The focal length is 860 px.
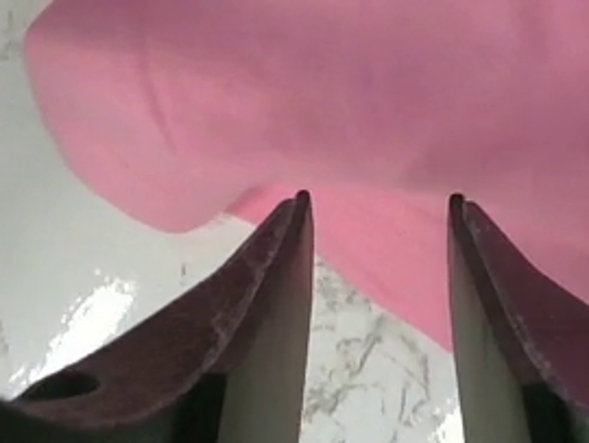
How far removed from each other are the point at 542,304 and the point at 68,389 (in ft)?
0.168

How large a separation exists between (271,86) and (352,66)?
1.9cm

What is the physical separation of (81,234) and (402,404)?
0.102 metres

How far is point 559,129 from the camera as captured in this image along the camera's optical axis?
0.193 meters

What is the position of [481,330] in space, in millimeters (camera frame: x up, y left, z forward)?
(-12, -21, 98)

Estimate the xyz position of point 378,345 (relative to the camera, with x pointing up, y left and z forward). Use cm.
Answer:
(-3.2, -2.3, 22.9)

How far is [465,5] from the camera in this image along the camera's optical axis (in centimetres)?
19.0

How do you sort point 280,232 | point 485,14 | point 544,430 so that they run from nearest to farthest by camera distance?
1. point 544,430
2. point 280,232
3. point 485,14

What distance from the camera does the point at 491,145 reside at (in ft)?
0.641

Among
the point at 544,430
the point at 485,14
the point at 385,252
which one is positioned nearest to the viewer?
the point at 544,430

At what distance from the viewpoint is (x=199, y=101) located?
7.69 inches

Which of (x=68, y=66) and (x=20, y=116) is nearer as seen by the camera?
(x=68, y=66)

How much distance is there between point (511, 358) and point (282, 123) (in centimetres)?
11.9

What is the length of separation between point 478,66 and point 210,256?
9.2 centimetres

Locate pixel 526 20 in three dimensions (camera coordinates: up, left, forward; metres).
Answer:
(0.046, -0.053, 0.187)

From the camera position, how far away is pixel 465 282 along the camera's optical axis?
0.383ft

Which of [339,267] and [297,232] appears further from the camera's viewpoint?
[339,267]

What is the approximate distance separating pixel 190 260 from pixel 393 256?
0.058 metres

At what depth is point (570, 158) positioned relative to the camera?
19.4 cm

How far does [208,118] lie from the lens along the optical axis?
0.640 feet

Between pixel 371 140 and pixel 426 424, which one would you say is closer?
pixel 371 140

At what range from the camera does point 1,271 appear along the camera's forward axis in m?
0.268

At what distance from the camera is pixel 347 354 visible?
0.233 metres
